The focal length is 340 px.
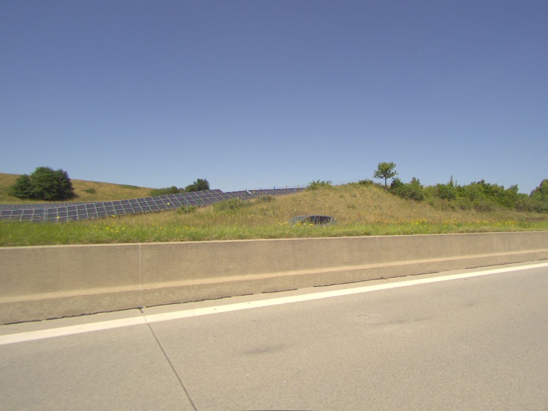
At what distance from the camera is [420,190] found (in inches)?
2173

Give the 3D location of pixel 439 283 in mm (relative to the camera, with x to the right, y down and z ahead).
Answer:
(3406, 1534, 6871)

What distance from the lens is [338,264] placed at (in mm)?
7090

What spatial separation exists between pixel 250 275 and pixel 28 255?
3232 millimetres

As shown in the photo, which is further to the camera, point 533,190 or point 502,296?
point 533,190

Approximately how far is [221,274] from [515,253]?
988cm

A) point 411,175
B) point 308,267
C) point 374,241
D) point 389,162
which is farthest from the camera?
point 411,175

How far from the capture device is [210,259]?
576 cm

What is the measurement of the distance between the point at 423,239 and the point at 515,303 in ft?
10.5

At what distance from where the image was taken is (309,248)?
6805 mm

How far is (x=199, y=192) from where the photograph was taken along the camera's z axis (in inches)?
2044

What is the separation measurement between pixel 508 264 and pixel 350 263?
538 cm

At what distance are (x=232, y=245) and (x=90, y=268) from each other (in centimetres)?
219

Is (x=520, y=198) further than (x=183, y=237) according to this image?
Yes

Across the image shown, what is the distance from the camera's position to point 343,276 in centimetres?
700

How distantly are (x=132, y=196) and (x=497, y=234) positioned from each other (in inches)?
1862

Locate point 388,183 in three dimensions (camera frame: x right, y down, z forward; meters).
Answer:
(19.46, -3.63, 56.76)

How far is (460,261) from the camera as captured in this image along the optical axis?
9.13m

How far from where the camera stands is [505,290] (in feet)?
20.6

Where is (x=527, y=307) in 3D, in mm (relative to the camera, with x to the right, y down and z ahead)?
(4004, 1544, 5245)

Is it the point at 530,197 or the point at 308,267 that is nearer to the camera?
the point at 308,267

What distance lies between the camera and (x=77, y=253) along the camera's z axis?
15.7 feet

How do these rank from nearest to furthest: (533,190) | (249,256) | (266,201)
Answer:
(249,256)
(266,201)
(533,190)
